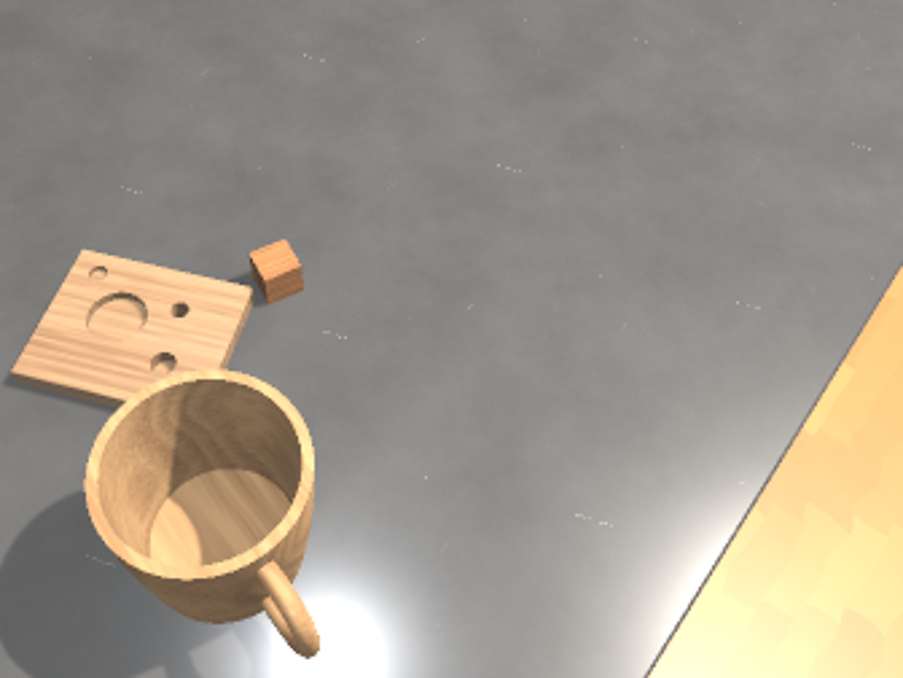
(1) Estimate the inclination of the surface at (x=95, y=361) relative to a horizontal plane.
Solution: 0 deg
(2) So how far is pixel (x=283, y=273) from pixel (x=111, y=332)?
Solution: 10.4 cm
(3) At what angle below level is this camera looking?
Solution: 56 deg
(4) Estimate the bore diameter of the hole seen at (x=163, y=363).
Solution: 1.5 cm
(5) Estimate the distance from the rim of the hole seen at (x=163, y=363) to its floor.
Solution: 0.9 cm
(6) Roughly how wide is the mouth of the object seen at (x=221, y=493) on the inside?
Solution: 8.5 cm
